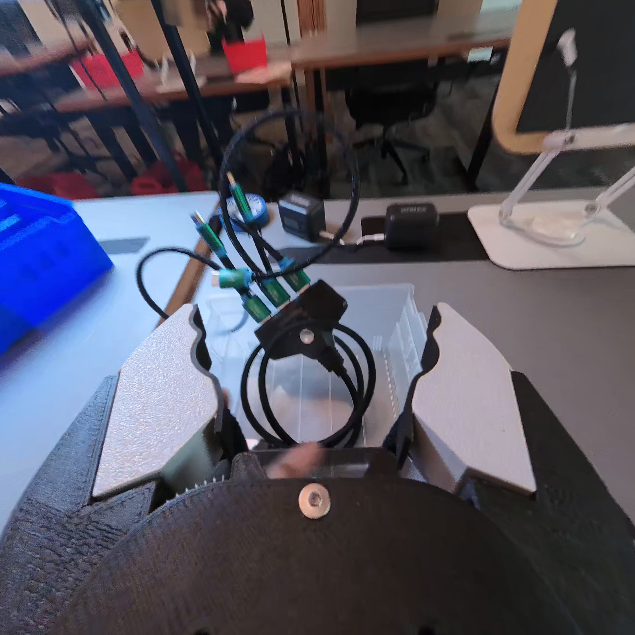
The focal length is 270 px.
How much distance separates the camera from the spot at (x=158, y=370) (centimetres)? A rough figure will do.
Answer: 8cm.
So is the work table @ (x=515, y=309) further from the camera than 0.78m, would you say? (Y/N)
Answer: N.
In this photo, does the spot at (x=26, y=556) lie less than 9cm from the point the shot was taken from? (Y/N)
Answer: Y.
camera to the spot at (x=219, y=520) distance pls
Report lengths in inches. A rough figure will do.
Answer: 2in.
